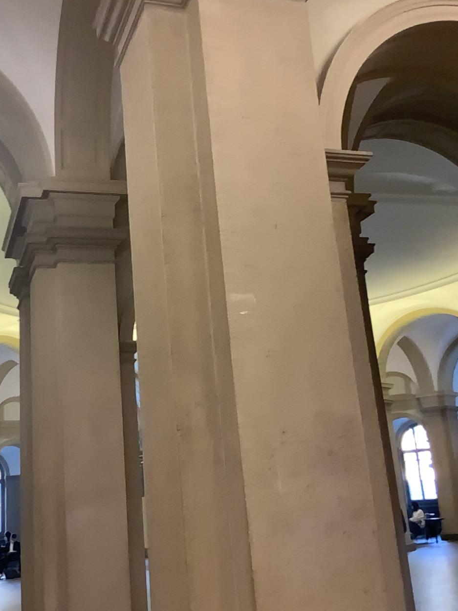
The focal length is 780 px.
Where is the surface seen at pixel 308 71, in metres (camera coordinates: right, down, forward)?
(0.37, -1.07, 3.54)

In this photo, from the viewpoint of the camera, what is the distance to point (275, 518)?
290 cm

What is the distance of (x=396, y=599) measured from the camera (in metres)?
3.00

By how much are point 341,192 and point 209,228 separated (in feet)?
2.27

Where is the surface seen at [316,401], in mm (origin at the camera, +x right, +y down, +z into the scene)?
(341, 375, 3110)

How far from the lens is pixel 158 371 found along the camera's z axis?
337 cm

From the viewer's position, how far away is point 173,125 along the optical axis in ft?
11.3

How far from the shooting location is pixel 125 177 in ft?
11.9

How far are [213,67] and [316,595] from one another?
2171 millimetres

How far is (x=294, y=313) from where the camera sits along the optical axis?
123 inches

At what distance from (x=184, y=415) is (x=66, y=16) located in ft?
8.50

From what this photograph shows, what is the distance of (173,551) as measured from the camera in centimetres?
298

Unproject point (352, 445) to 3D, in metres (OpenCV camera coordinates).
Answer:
(0.48, 0.55, 3.13)

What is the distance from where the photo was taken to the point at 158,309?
11.2 feet

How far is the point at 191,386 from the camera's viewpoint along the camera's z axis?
10.2 ft

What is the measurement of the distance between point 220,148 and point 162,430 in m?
1.21
